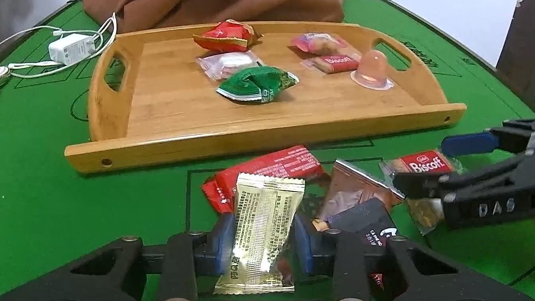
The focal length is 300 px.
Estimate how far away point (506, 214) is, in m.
0.115
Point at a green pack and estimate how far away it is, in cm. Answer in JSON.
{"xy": [257, 83], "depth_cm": 25.5}
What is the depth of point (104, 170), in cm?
19.8
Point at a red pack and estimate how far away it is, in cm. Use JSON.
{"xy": [293, 163], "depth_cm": 20.3}
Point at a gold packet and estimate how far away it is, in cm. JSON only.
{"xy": [266, 202], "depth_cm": 14.8}
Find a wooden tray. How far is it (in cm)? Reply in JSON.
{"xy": [166, 112], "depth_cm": 25.1}
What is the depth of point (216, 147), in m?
0.214
